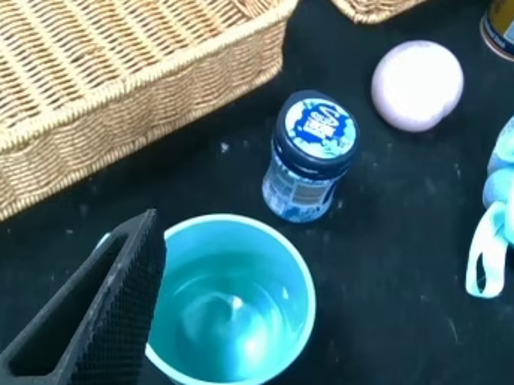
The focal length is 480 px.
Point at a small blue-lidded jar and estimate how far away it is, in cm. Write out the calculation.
Position in the image: (317, 130)
Opposite edges: (272, 141), (342, 175)
Size in pixels = √((342 - 272)² + (175 - 141)²) = 78 px
True size ≈ 4.4 cm
Depth = focal length · true size / size in pixels = 480 · 4.4 / 78 = 27.1 cm
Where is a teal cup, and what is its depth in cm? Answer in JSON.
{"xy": [233, 317], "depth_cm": 29.2}
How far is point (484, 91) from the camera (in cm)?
41.0
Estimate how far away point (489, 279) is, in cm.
32.7
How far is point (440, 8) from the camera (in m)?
0.440
